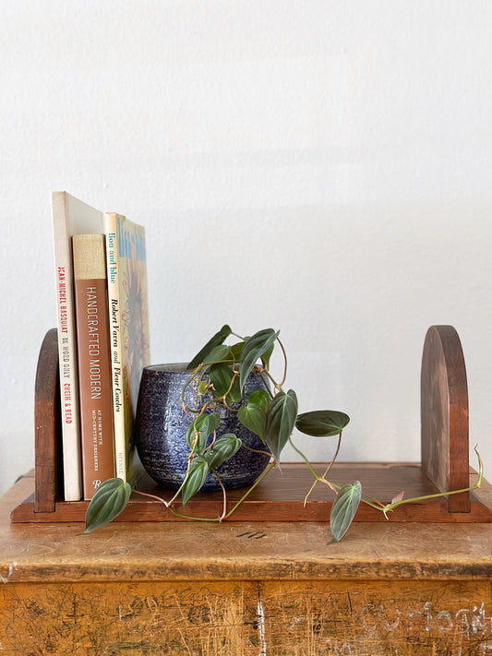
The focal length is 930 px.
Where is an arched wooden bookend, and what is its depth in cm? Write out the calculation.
Location: (444, 414)
Opposite edges: (440, 326), (453, 512)
Size in pixels = sqrt((453 - 440)^2 + (512 - 326)^2) = 186 px
True size: about 18.5 cm
Depth = focal length * true size / size in pixels = 930 * 18.5 / 186 = 92.5 cm
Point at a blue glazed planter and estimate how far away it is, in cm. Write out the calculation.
Location: (174, 424)
Opposite edges: (138, 395), (256, 479)
Size in pixels = sqrt((256 - 138)^2 + (479 - 395)^2) = 145 px
True size: about 14.5 cm
Depth = focal length * true size / size in pixels = 930 * 14.5 / 145 = 93.0 cm
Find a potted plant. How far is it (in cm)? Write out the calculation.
Location: (251, 413)
Opposite edges: (96, 491), (481, 463)
Size in pixels = sqrt((481 - 96)^2 + (491 - 463)^2) = 386 px
True size: about 36.9 cm
Depth = focal length * true size / size in pixels = 930 * 36.9 / 386 = 88.9 cm
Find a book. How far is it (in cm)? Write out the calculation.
Location: (63, 235)
Opposite edges: (68, 194), (68, 498)
Size in pixels = 498 - 194 = 304 px
True size: about 30.1 cm
Depth = focal length * true size / size in pixels = 930 * 30.1 / 304 = 92.1 cm
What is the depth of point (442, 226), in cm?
117.0
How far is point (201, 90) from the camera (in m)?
1.169
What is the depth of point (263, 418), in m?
0.870
